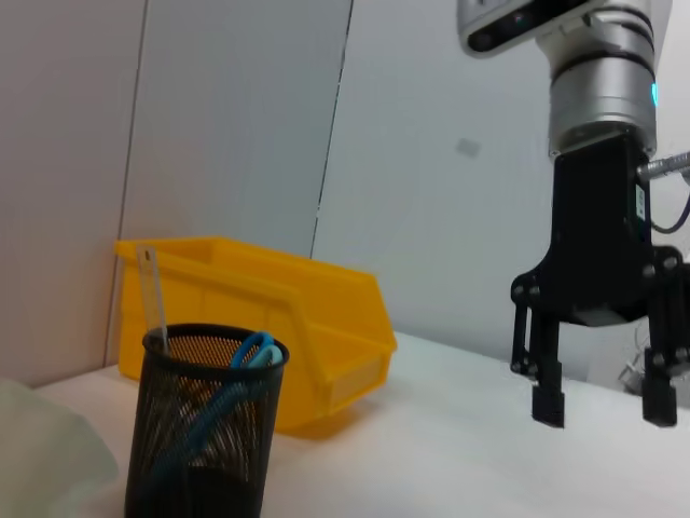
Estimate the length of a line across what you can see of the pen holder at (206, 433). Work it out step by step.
True size ≈ 7.6 cm
Edge pixels: (136, 417), (273, 433)
Apparent size = √((273 − 136)² + (433 − 417)²) = 138 px
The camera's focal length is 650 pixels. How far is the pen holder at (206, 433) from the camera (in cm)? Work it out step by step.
Depth = focal length × true size / apparent size = 650 × 7.6 / 138 = 35.8 cm
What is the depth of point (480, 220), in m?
0.865
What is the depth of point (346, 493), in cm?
44.5
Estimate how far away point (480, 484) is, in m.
0.491
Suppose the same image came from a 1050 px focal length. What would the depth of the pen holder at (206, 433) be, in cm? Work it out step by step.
Depth = focal length × true size / apparent size = 1050 × 7.6 / 138 = 57.8 cm
